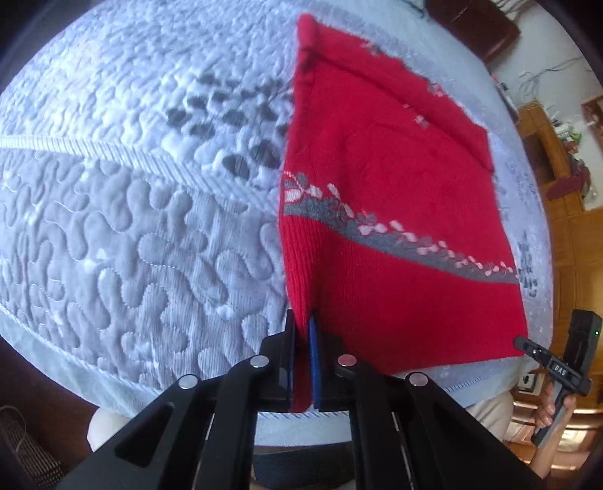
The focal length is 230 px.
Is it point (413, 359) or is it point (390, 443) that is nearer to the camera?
point (390, 443)

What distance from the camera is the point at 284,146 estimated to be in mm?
185

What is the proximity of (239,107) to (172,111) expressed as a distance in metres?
0.062

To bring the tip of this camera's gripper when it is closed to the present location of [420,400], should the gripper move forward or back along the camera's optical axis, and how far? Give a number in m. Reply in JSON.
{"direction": "back", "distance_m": 0.077}

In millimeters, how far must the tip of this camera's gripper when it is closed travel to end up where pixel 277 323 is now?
34

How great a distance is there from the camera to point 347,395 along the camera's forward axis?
6.5 cm

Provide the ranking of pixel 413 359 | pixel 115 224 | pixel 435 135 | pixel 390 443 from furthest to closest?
pixel 435 135 > pixel 413 359 > pixel 115 224 > pixel 390 443

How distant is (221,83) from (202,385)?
244mm

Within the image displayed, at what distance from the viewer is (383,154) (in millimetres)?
224

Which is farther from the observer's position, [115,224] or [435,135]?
[435,135]

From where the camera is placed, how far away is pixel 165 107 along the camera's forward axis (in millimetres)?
144

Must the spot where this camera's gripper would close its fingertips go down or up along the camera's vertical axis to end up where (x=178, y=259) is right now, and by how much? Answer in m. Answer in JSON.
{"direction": "up", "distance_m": 0.033}

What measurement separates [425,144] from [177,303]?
1.157 ft

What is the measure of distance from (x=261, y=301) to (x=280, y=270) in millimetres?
26

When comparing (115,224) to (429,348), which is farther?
(429,348)

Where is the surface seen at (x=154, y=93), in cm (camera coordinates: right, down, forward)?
(-13.5, -15.0, 14.2)

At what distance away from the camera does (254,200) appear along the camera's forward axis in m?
0.165

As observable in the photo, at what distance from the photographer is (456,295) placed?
0.230 m

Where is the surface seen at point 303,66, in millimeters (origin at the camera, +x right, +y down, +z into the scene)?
(3, -233, 215)

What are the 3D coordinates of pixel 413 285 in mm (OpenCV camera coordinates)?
(109, 27, 204)

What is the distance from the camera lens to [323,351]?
0.084 m

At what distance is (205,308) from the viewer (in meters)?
0.140

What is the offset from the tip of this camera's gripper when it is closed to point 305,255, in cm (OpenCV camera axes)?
(0.3, -3.5, 1.7)

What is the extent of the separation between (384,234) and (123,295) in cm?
21.3

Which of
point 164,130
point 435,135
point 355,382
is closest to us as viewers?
point 355,382

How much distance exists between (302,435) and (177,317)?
0.160 m

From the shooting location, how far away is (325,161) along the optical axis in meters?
0.189
